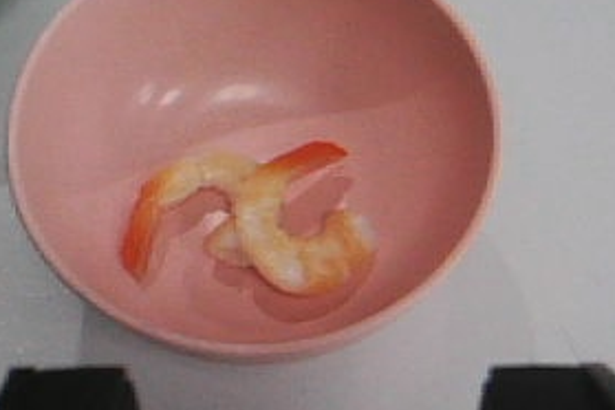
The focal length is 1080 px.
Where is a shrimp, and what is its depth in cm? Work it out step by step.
Location: (219, 170)
Opposite edges: (120, 251), (230, 152)
Span in pixels = √((230 − 120)² + (251 − 152)²) = 148 px
Actual span ≈ 4.7 cm
Distance from the camera = focal length × actual span / span in pixels = 1080 × 4.7 / 148 = 34.3 cm
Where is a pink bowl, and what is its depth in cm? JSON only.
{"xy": [254, 42], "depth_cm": 34.2}
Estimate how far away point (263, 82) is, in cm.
34.8
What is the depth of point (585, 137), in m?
0.359
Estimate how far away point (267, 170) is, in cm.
33.0
